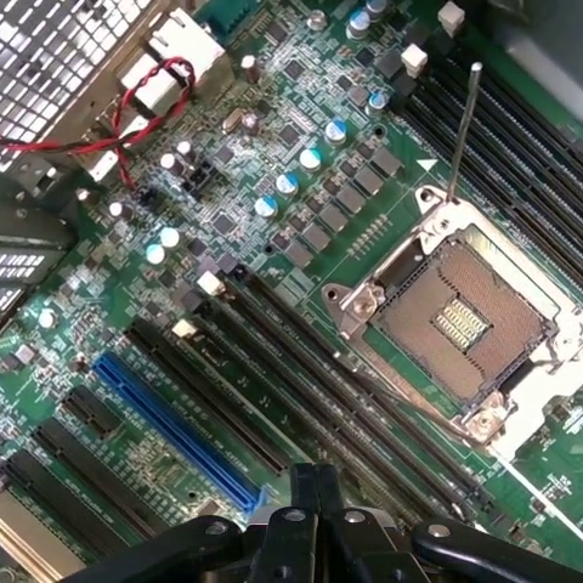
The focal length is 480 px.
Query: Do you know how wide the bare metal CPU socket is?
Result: about 5.8cm
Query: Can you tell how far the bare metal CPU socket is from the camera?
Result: about 20.0cm
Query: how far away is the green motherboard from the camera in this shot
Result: about 20.2cm
